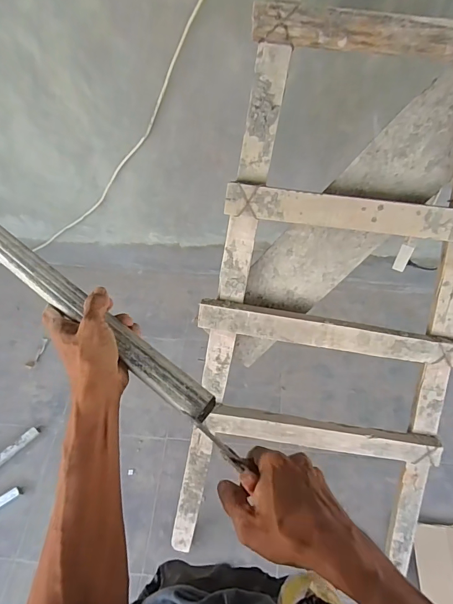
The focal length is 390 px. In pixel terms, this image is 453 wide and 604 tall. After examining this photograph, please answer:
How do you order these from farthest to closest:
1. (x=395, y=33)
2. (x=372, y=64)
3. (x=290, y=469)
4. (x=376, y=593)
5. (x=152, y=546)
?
(x=152, y=546)
(x=372, y=64)
(x=395, y=33)
(x=290, y=469)
(x=376, y=593)

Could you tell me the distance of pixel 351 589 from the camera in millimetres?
288

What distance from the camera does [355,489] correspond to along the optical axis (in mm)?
1296

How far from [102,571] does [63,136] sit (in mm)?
1309

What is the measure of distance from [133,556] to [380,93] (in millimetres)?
1543

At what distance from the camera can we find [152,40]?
1011 millimetres

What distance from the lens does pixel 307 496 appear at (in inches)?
12.95

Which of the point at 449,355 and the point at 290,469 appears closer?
the point at 290,469

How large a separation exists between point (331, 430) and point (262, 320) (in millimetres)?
329

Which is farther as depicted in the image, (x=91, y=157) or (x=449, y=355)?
(x=91, y=157)

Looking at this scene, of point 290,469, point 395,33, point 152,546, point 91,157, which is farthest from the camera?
point 91,157

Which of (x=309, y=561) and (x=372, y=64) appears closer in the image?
(x=309, y=561)

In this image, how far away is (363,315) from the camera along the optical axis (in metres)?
1.70

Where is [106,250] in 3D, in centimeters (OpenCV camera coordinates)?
(-54.8, -23.6, 178.6)

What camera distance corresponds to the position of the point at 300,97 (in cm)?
109.9

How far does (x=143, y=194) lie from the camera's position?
4.825 feet

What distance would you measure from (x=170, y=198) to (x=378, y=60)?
2.573ft

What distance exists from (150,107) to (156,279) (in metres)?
0.81

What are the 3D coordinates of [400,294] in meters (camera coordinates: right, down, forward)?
(0.729, -0.031, 1.643)

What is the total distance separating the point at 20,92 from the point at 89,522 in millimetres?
1275

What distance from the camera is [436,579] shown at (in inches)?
44.26

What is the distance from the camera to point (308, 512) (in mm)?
316

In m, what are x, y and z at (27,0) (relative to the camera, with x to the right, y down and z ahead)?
(-0.487, -0.738, 0.963)
